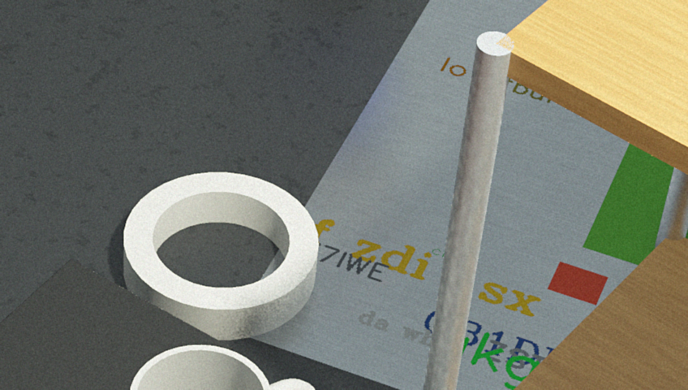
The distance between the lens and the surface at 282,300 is 1173 mm.
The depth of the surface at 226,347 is 1098 mm.
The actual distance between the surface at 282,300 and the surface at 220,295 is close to 34 mm.
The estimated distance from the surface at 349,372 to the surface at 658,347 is 169 mm.
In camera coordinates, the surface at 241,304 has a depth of 1163 mm.
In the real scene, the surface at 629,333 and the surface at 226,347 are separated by 232 mm, point to point.
